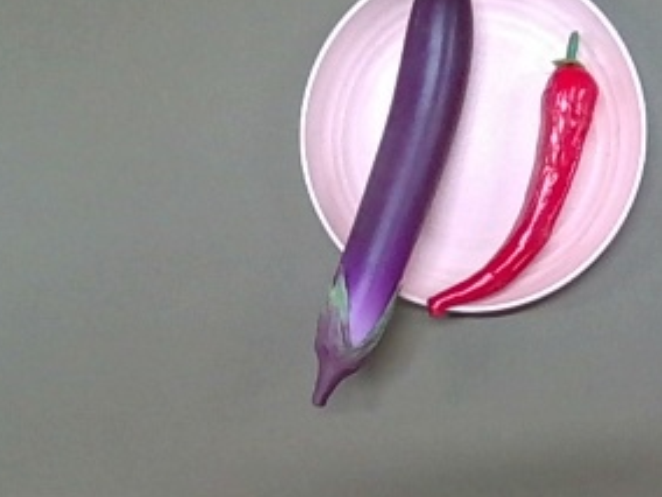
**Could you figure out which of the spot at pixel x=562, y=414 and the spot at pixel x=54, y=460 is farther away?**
The spot at pixel x=54, y=460, it's more distant.

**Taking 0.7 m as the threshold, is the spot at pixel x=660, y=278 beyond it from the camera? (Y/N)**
N

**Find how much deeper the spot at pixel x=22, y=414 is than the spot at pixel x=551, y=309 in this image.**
I'd say 0.084 m.

